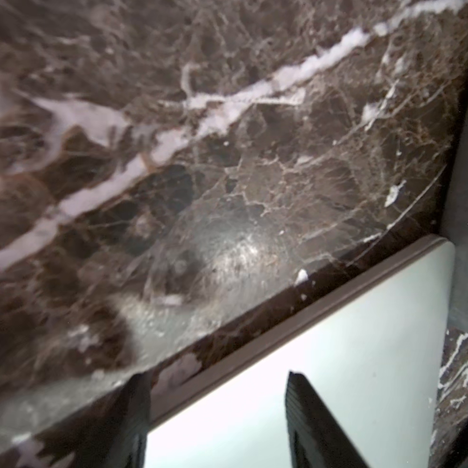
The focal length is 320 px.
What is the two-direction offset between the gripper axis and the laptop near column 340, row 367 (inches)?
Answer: Go 2.2 inches to the right and 1.4 inches down.
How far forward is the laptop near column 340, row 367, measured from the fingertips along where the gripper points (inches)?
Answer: 1.4 inches more.
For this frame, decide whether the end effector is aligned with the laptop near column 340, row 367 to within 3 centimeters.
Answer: Nope
